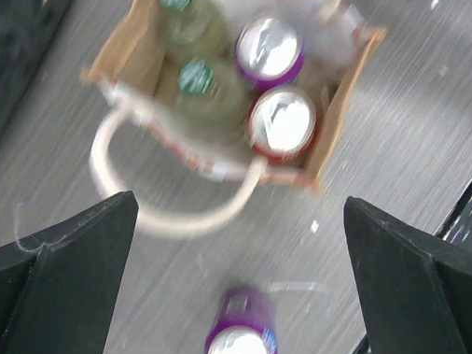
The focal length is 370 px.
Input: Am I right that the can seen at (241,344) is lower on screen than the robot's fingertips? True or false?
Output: True
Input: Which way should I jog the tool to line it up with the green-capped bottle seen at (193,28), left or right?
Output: left
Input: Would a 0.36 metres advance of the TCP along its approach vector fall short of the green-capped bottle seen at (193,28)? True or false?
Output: False
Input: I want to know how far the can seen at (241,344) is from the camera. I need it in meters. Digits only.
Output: 0.306
